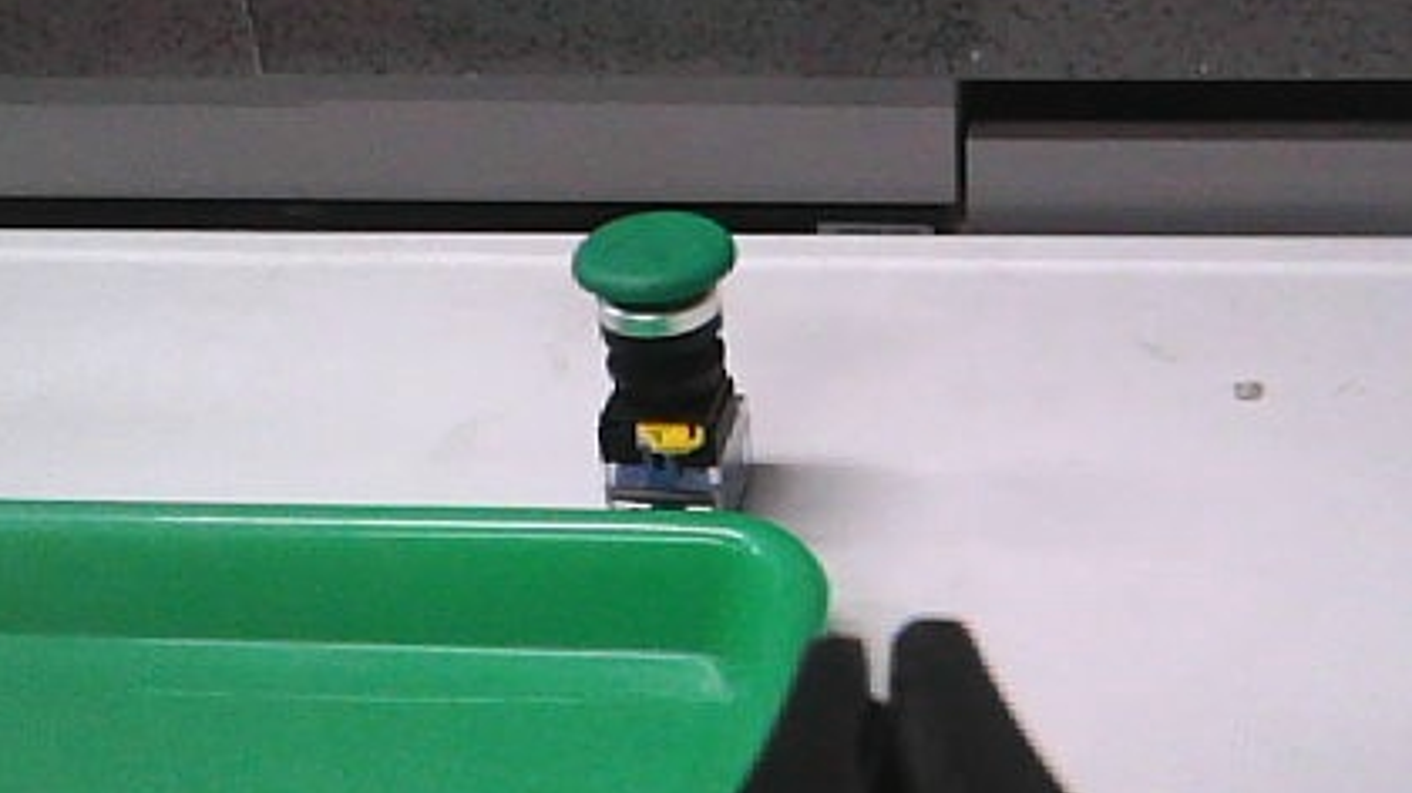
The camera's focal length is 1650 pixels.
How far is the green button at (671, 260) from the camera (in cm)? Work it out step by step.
Actual size ≈ 3.7 cm
Opposite edges: (573, 260), (734, 260)
Size in pixels = 734 - 573 = 161 px
Depth = focal length * actual size / size in pixels = 1650 * 3.7 / 161 = 37.9 cm
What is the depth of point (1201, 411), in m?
0.456
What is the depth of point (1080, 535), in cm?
41.1
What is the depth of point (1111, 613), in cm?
38.6
